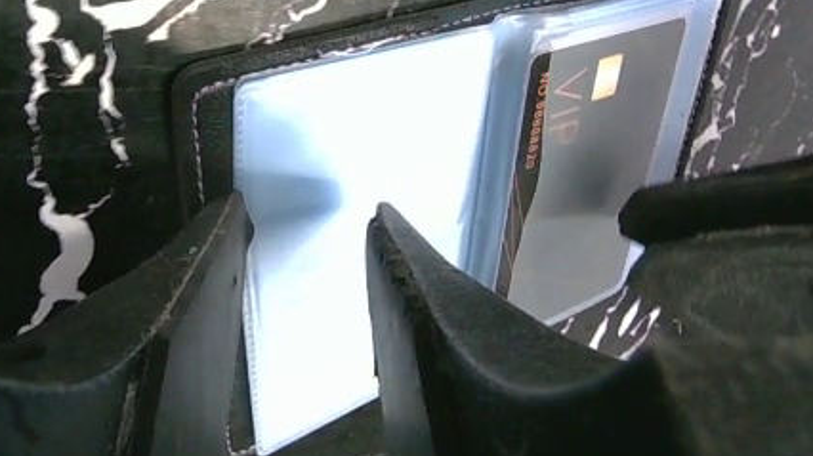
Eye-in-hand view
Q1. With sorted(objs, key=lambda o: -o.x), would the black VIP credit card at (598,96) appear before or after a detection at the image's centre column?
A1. before

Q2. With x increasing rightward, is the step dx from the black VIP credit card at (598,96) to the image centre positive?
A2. no

